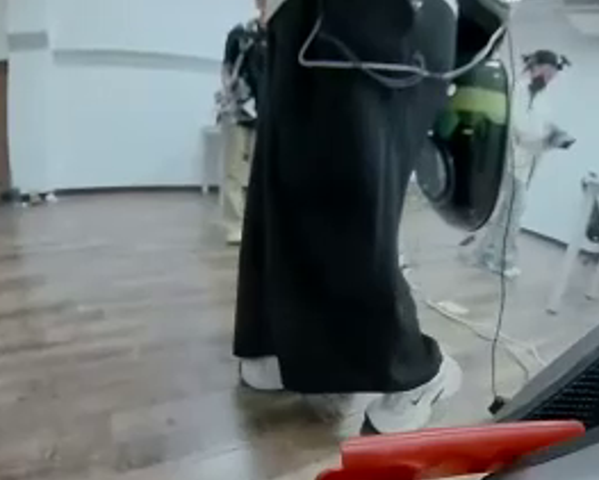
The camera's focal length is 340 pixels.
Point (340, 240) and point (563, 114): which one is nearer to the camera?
Point (340, 240)
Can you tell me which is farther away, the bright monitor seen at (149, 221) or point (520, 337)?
This photo doesn't show any bright monitor.
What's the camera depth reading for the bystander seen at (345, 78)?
About 52.6 centimetres
